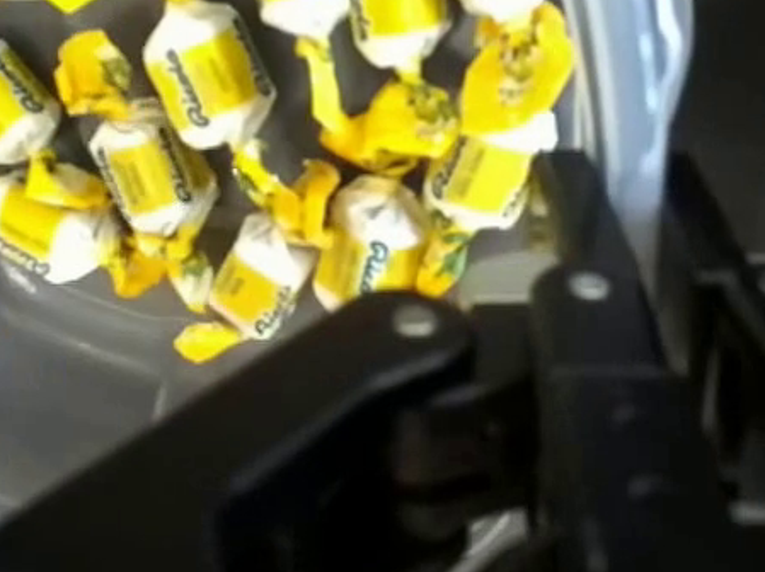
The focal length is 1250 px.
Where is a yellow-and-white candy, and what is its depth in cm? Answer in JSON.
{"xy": [207, 74], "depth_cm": 20.2}
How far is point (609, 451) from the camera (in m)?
0.095
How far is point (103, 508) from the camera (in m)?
0.095
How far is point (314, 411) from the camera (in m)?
0.106
